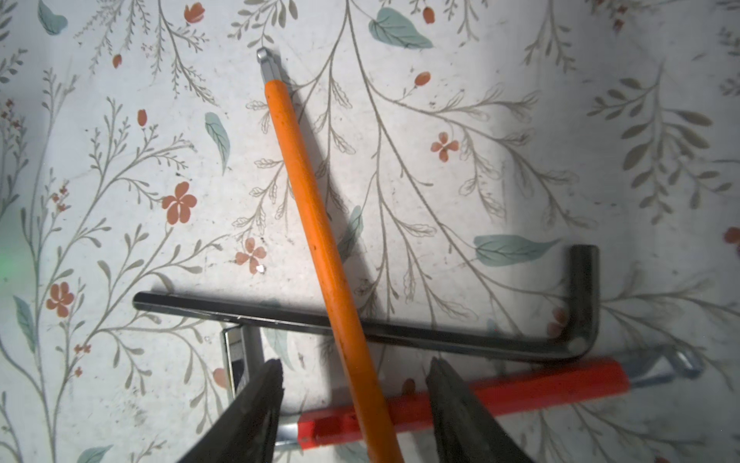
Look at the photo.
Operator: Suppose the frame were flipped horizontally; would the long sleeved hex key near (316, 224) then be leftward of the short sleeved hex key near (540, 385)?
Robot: No.
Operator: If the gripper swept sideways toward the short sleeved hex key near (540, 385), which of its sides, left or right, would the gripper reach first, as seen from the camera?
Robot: Left.
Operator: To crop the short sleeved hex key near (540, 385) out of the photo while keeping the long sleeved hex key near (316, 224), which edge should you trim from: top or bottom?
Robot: Bottom.
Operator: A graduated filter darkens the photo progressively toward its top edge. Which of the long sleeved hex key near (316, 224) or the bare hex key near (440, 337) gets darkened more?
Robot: The long sleeved hex key.
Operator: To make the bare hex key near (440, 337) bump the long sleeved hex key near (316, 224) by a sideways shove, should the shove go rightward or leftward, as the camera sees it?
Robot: Leftward.
